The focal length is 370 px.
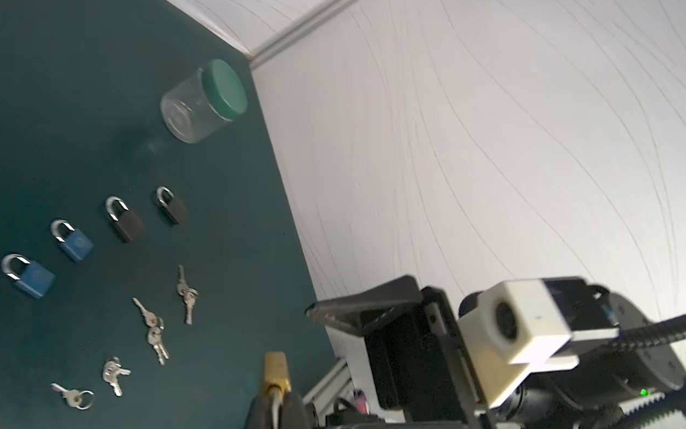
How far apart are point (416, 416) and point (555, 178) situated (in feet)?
2.014

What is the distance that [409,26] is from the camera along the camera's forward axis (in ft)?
2.732

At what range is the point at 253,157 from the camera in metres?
0.753

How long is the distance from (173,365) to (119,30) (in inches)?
17.78

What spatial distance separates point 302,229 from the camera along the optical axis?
0.899 metres

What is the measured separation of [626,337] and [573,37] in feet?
2.211

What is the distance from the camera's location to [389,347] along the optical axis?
0.932 feet

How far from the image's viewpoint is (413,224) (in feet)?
2.686

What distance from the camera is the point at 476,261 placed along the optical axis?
78.3cm

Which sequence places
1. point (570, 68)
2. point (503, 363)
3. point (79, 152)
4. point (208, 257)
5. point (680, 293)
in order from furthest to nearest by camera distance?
point (570, 68), point (680, 293), point (208, 257), point (79, 152), point (503, 363)

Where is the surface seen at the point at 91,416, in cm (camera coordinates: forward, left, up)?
(30.2, 23.3, -17.7)

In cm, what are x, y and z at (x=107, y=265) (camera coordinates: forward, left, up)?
(36.2, 26.0, -5.3)

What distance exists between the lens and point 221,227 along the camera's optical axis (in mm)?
576

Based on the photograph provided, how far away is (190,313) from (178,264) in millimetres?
63

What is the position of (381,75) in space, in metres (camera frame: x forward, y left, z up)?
(0.849, -0.075, 0.289)

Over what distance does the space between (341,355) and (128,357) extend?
1.871 ft

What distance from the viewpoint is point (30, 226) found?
295 millimetres

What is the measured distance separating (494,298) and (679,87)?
0.700m

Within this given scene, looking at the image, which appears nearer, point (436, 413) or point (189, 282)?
point (436, 413)

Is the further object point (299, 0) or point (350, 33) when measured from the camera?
point (350, 33)

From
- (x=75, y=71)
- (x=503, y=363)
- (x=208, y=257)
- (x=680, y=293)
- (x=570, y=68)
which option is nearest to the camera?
(x=503, y=363)

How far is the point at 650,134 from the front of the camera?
2.333 ft

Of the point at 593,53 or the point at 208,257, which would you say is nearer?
the point at 208,257
